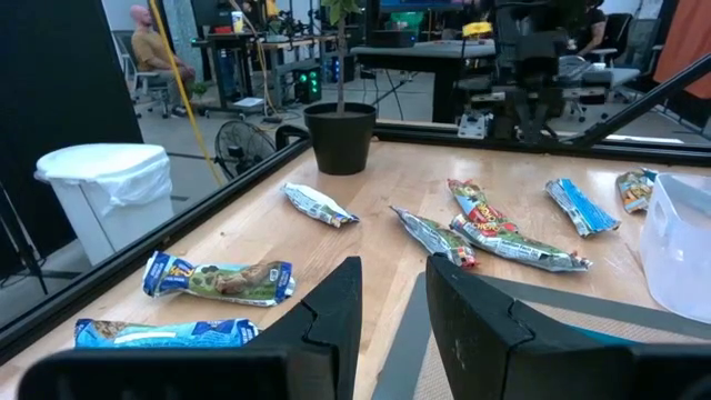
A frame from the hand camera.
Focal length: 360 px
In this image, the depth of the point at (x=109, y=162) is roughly 1.36 m.
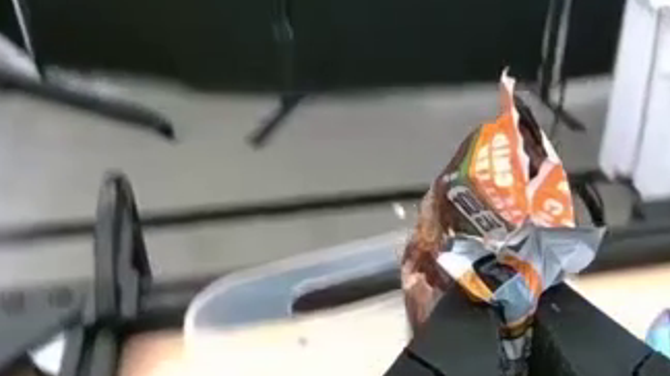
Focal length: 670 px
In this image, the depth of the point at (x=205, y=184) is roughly 1.89 m.
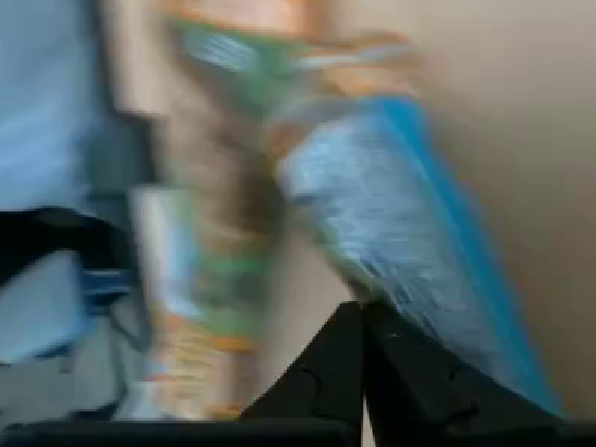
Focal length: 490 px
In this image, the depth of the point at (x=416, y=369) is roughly 0.07 m.
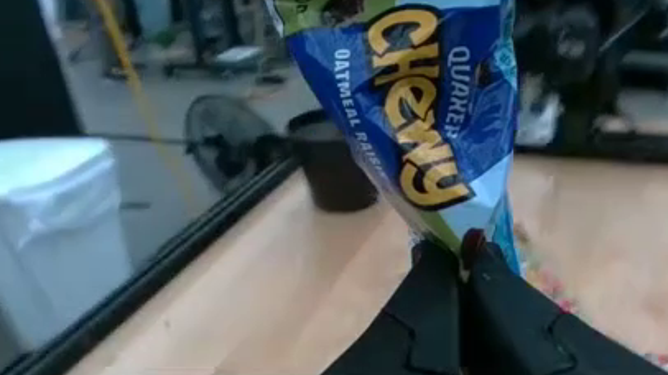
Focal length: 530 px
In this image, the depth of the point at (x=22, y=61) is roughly 2.19 m.
